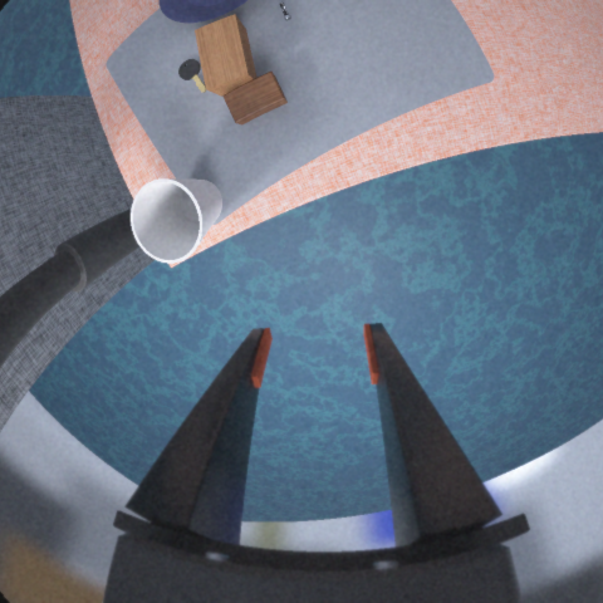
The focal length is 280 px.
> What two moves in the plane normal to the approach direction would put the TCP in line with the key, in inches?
5.9 left and 7.5 up
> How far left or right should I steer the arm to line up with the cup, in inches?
7.1 left
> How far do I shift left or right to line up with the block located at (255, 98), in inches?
2.7 left
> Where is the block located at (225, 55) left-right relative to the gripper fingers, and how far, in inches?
3.7 left
